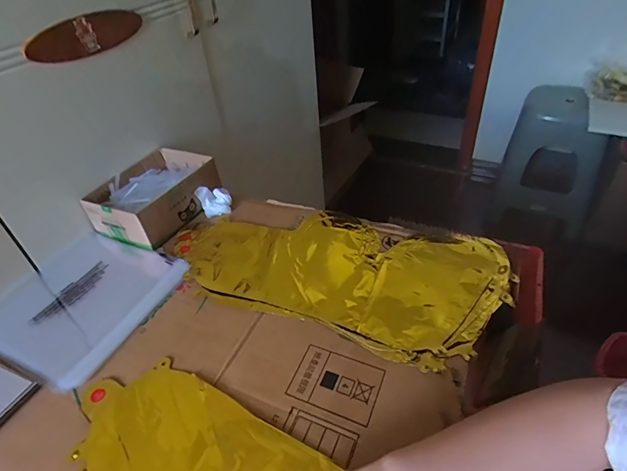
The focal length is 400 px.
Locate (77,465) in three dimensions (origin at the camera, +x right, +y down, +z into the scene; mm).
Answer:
(-224, 219, 376)

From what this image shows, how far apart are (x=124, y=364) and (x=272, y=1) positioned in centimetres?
100.1

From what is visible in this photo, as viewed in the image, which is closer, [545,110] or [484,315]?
[484,315]

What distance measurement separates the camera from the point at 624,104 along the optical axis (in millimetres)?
2226

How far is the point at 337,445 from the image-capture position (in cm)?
37.6

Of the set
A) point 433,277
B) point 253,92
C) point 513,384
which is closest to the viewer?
point 433,277

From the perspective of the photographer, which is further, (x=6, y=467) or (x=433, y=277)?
(x=433, y=277)

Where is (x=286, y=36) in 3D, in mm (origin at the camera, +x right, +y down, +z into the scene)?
(-79, -576, 1145)

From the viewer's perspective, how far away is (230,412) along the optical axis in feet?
1.309

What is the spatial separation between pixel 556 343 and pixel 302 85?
4.093 ft

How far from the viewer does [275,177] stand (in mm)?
1446

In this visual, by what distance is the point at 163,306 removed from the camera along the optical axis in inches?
20.63

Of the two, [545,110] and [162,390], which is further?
[545,110]

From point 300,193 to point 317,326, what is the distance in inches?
41.58

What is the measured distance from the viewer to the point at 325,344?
0.460 m

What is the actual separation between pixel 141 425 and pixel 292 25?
1068 mm

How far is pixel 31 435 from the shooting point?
40.3 centimetres

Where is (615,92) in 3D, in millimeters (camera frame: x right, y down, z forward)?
(1745, -827, 2284)

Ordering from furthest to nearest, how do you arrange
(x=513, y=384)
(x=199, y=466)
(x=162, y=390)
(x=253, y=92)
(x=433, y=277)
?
(x=253, y=92), (x=513, y=384), (x=433, y=277), (x=162, y=390), (x=199, y=466)

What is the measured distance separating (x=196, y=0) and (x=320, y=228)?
1.659ft

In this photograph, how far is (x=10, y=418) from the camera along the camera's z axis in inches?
16.40

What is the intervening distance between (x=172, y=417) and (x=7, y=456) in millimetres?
162

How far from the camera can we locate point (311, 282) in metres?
0.528
